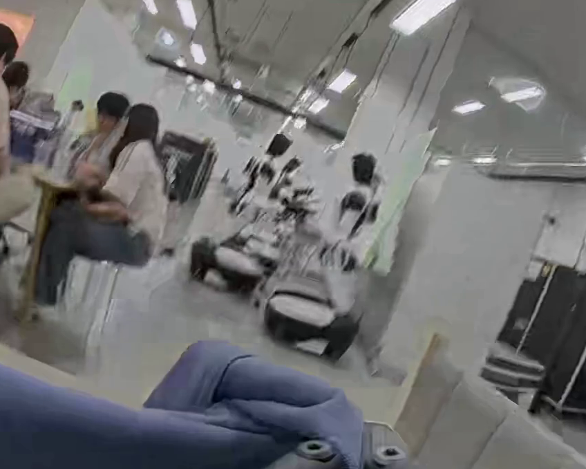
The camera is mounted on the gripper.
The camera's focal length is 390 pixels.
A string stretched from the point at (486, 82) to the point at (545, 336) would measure 500 centimeters.
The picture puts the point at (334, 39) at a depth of 725 centimeters.
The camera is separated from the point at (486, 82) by 634 centimeters.
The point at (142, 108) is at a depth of 190 centimeters.
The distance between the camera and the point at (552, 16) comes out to 419 centimeters.
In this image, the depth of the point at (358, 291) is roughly 346 centimeters.
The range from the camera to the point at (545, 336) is 338 centimeters.
